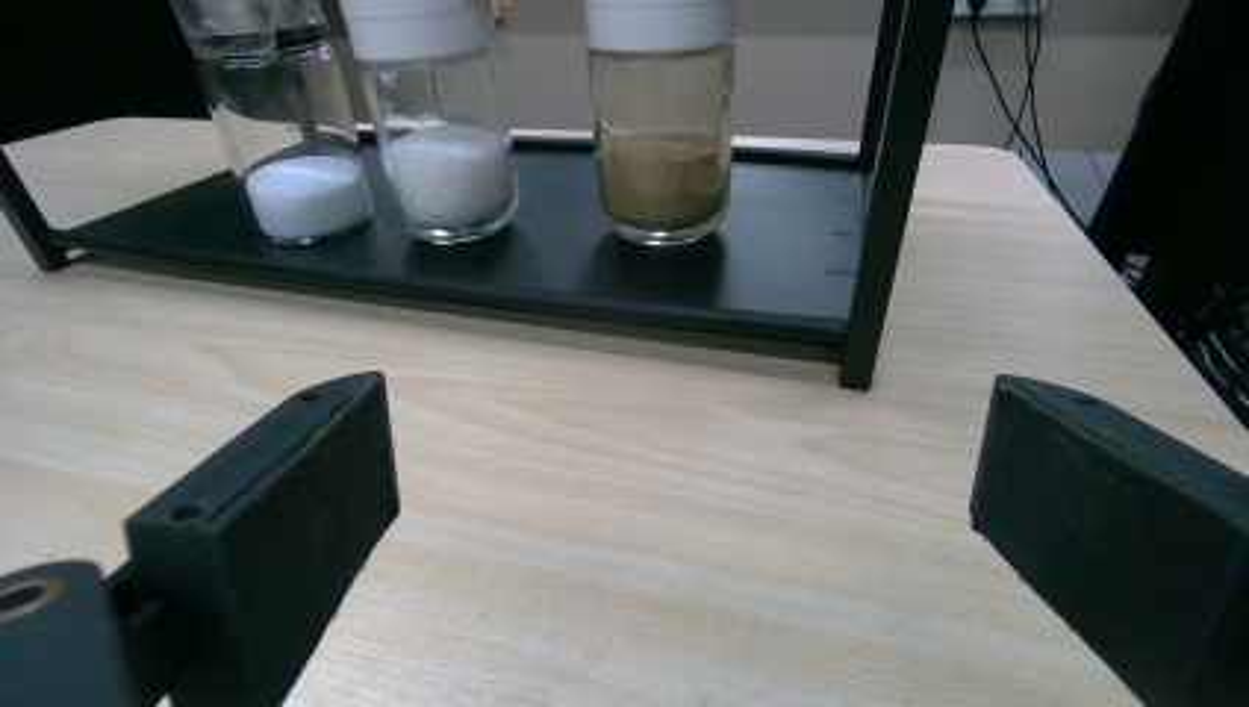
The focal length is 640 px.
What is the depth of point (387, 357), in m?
0.242
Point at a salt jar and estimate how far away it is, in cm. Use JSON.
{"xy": [422, 39], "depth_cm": 24.6}
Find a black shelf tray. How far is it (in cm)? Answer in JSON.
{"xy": [787, 278], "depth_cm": 25.9}
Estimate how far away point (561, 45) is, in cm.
160.1
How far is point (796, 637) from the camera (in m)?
0.141
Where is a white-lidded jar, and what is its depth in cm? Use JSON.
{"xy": [661, 39], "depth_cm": 23.2}
